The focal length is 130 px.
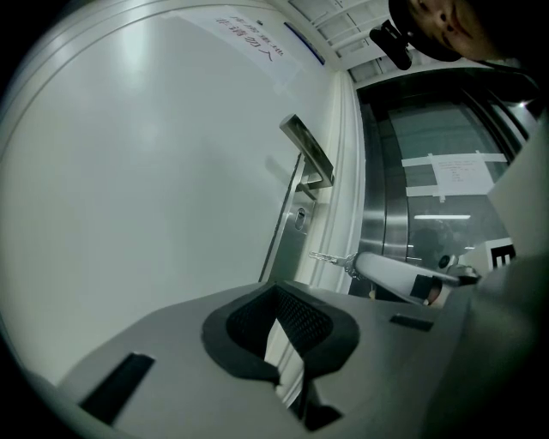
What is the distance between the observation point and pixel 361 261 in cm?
11.3

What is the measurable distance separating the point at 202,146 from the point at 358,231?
485 millimetres

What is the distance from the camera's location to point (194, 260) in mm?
127

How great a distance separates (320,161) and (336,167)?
14.9 centimetres

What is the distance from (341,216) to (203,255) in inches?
10.92

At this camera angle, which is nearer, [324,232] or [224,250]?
[224,250]

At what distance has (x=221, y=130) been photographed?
142mm

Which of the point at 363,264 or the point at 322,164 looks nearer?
the point at 363,264

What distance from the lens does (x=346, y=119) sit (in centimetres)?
36.2

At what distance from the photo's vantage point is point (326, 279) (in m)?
0.241

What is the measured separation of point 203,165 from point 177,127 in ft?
0.186

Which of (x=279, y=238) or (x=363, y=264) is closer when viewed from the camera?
(x=363, y=264)

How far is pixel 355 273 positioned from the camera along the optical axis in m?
0.117

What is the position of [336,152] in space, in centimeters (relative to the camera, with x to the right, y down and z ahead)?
(15.8, -17.4, 29.8)

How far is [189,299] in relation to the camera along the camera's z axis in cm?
12.0

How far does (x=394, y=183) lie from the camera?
47.7cm

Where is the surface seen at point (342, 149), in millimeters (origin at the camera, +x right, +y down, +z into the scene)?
(187, -194, 314)

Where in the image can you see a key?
[330, 255]
